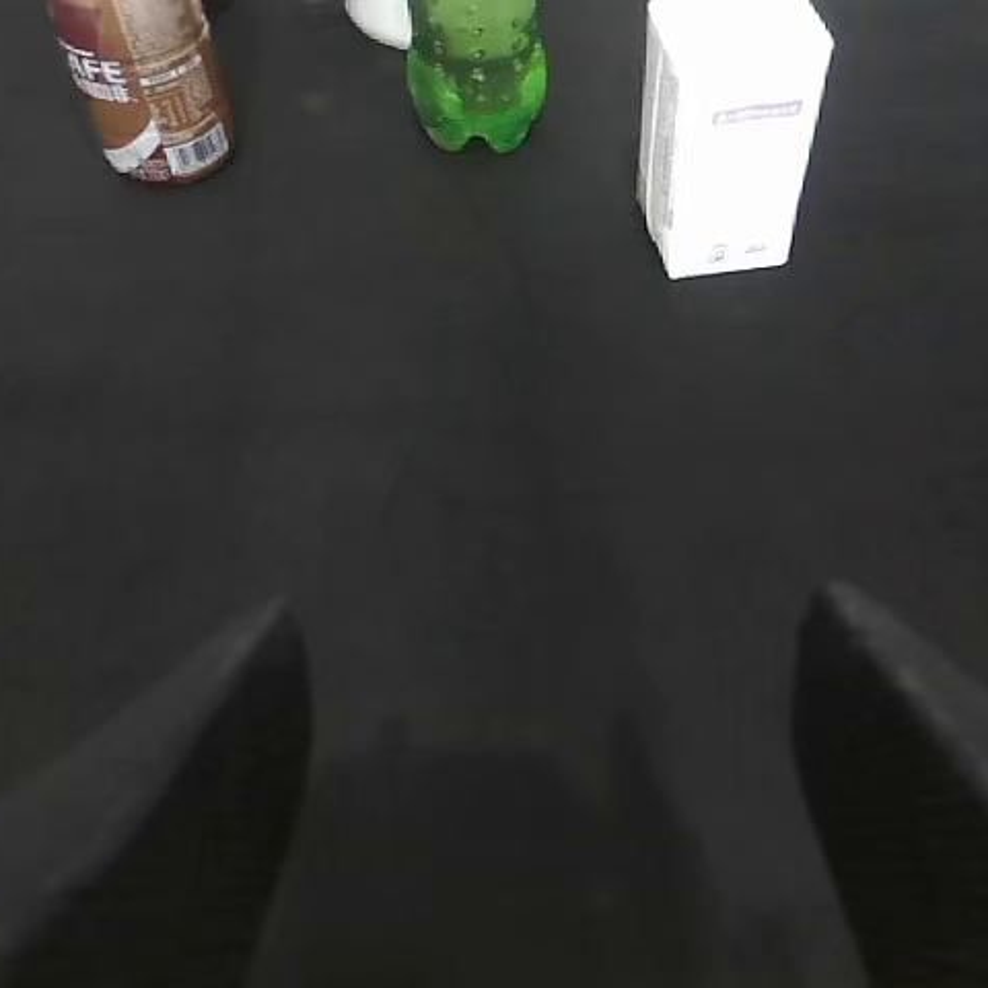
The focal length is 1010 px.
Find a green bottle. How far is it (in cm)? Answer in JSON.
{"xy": [478, 71], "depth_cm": 38.9}
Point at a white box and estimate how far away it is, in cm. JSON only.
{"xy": [733, 128], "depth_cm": 32.4}
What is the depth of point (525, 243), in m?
0.382
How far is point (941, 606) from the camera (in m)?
0.289
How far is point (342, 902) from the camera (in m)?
0.245
